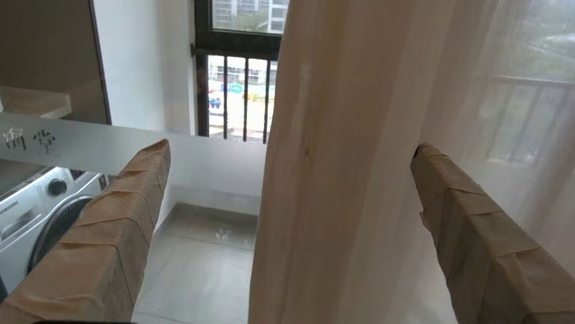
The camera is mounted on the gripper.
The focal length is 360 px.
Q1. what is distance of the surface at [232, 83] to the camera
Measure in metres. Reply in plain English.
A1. Roughly 2.01m.

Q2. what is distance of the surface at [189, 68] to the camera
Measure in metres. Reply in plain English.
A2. Roughly 1.91m.

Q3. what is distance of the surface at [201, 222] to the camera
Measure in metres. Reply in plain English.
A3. Roughly 2.13m.

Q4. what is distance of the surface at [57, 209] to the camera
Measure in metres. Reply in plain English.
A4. Roughly 1.17m.

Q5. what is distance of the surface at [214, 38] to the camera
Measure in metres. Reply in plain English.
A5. Roughly 1.93m.

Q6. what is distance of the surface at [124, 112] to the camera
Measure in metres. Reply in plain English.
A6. Roughly 1.54m.

